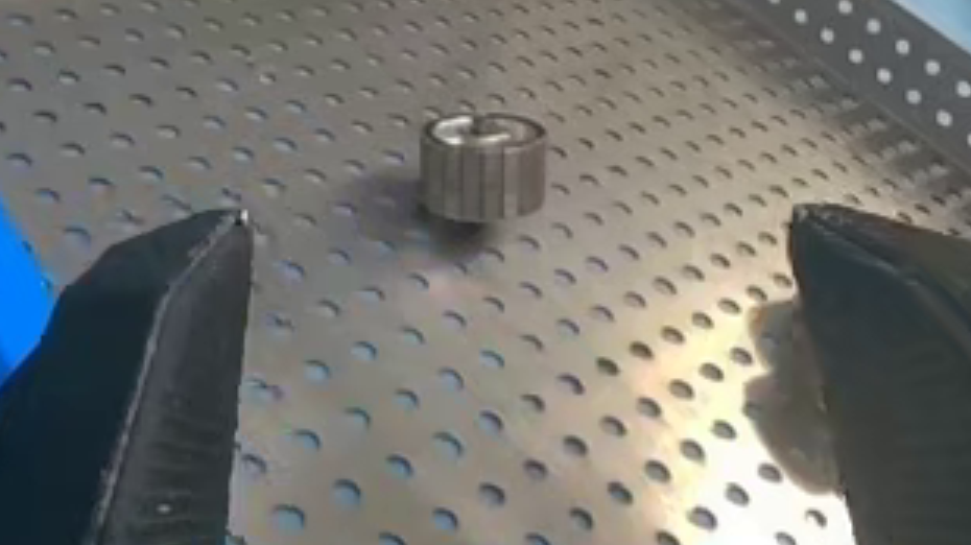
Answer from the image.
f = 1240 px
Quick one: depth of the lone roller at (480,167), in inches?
approx. 12.8 inches
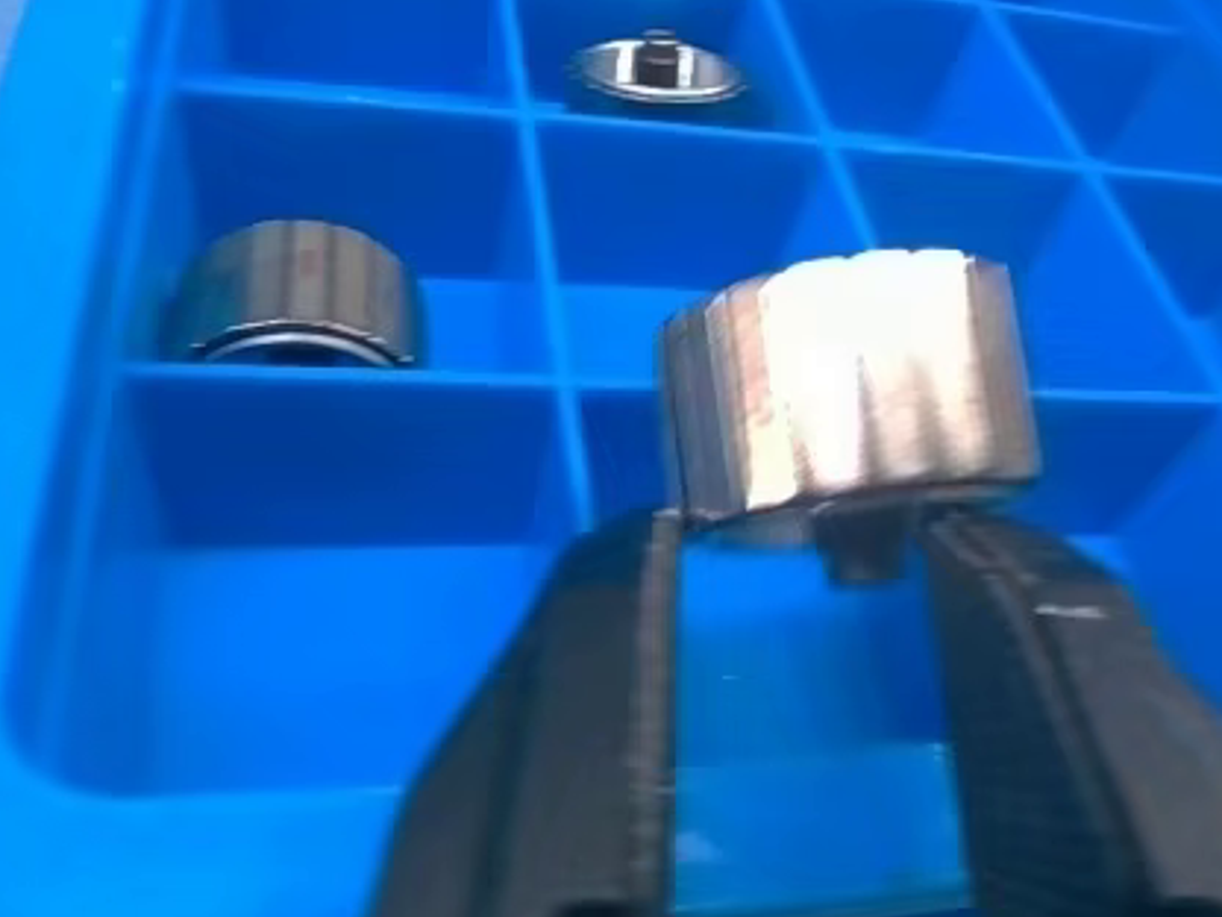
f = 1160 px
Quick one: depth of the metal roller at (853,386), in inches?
approx. 3.8 inches
